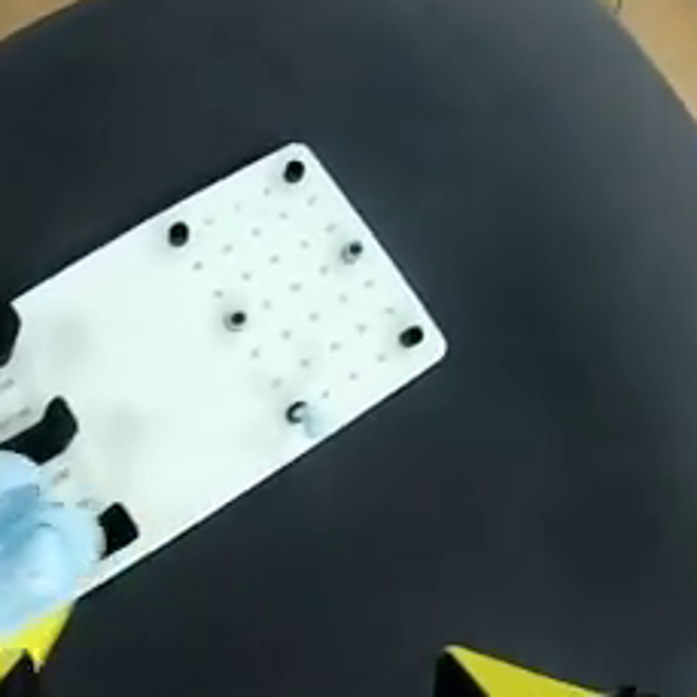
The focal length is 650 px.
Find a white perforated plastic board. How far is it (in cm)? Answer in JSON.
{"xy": [223, 348], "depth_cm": 34.9}
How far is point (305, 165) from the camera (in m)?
0.365
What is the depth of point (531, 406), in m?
0.372
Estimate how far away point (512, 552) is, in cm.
36.1
